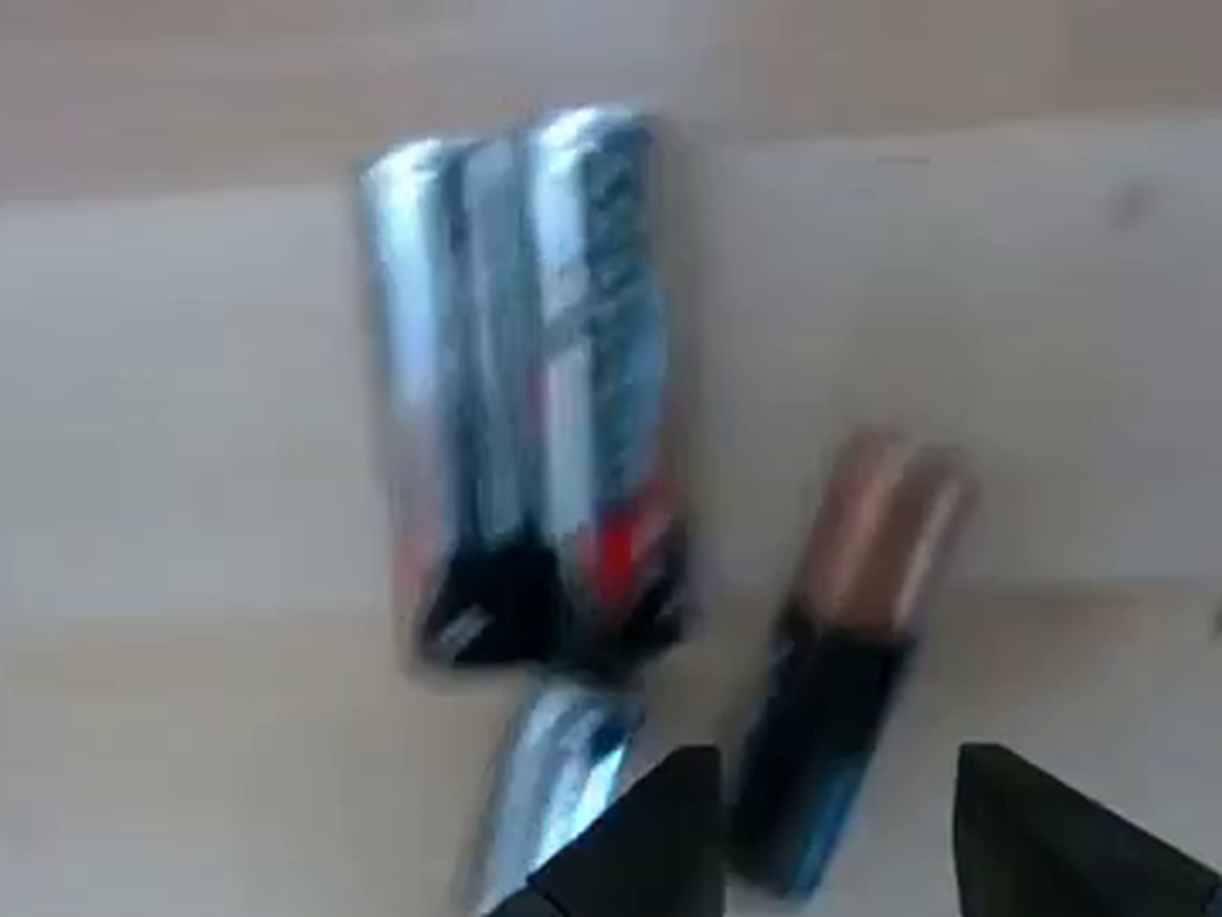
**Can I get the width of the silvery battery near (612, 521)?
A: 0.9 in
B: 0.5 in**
B

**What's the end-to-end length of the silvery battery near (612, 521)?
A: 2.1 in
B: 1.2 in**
A

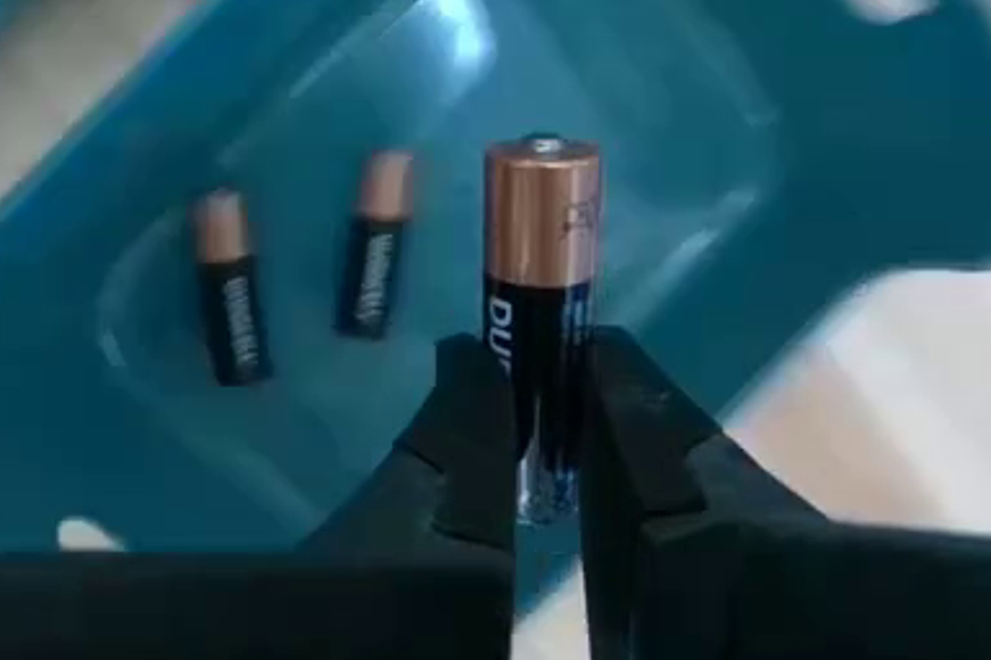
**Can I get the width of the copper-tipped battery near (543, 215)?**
0.5 in.

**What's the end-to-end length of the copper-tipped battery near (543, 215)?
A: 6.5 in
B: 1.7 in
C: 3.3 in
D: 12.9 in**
B

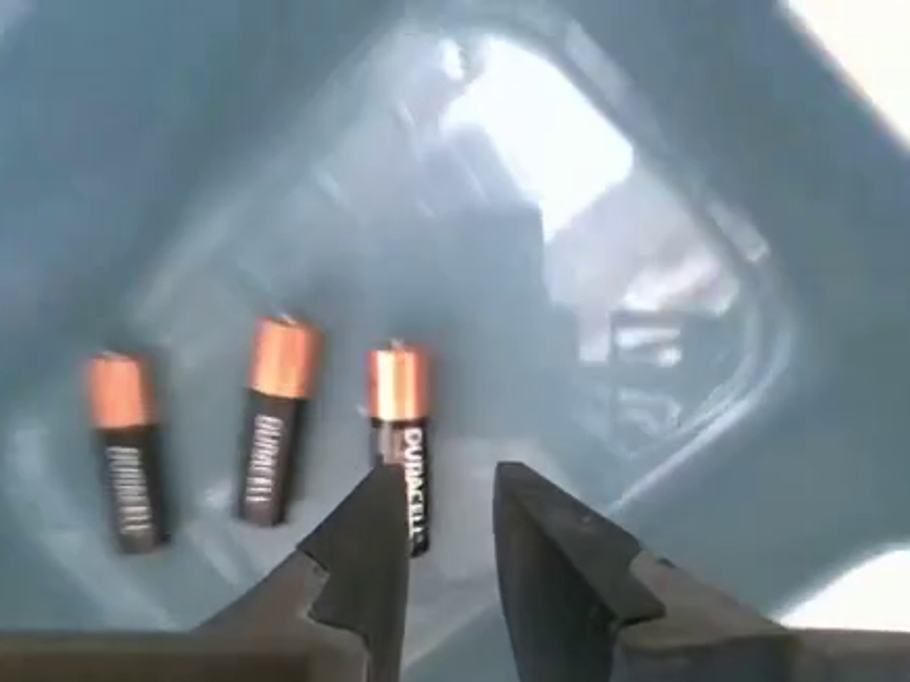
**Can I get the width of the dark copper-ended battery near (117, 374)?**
0.5 in.

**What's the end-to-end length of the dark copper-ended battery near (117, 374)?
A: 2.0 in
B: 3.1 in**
A

